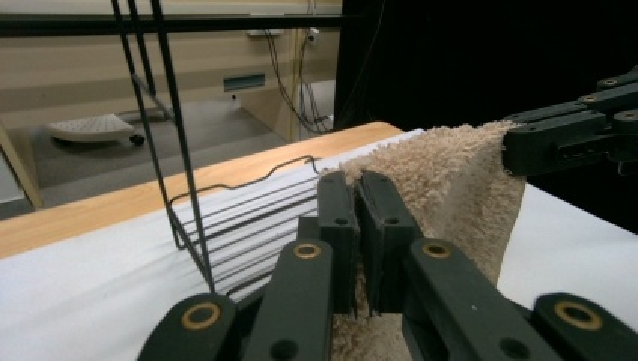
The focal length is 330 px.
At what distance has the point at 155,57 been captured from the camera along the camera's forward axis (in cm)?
124.1

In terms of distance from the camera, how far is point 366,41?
138.3 centimetres

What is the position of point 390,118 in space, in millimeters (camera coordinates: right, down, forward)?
(355, -314, 1635)

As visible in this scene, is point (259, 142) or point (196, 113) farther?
point (196, 113)

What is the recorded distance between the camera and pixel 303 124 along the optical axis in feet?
6.069

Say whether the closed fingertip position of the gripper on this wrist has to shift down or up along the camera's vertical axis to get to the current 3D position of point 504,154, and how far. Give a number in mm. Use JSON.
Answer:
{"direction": "up", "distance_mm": 20}

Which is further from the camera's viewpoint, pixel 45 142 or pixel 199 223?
pixel 45 142

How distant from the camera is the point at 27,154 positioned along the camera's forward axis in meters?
1.369

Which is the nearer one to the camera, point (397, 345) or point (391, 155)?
point (397, 345)

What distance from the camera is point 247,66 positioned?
1487mm

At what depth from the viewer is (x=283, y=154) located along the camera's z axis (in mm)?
576

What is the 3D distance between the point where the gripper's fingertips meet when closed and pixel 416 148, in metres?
0.046

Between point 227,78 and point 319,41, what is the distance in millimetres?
497

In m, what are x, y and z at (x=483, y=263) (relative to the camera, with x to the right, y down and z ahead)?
(0.077, 0.039, 0.152)

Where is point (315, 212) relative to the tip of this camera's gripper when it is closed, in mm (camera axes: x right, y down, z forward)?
(-15, 34, 312)

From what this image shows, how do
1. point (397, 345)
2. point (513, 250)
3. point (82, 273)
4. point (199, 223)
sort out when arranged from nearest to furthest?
point (397, 345), point (199, 223), point (82, 273), point (513, 250)

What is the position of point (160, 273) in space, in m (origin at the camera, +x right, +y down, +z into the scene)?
(-0.160, 0.092, 0.326)

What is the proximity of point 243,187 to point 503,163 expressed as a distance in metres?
0.363

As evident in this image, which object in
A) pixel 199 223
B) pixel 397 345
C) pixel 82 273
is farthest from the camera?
pixel 82 273

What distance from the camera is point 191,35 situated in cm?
127.9

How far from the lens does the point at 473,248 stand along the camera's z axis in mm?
148

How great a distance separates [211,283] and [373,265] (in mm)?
208

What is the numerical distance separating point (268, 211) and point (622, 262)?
1.461 feet

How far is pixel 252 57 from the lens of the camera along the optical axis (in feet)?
4.846

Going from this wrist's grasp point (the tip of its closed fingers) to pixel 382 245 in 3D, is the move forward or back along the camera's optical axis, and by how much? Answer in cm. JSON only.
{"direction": "back", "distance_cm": 3.7}

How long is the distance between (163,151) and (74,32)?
0.899 metres

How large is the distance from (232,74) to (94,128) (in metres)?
0.732
